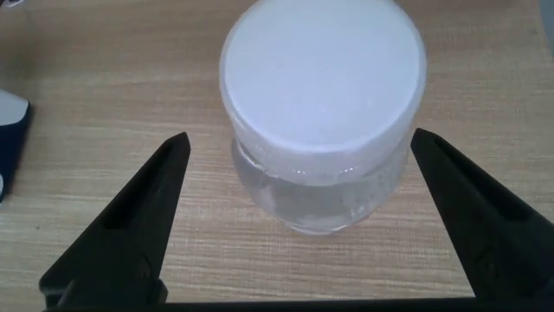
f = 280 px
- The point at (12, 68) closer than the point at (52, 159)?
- Nope.
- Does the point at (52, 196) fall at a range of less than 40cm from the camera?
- Yep.
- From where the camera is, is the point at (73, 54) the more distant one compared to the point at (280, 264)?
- Yep.
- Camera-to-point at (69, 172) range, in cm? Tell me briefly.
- 27.0cm or so.
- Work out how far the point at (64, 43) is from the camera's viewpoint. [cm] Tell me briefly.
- About 32.6cm from the camera.
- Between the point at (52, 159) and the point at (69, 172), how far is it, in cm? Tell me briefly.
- It comes to 2.7cm.
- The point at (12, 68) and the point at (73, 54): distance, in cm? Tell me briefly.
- Best guess: 7.3cm.
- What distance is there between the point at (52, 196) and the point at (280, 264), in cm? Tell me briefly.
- It's about 22.4cm.
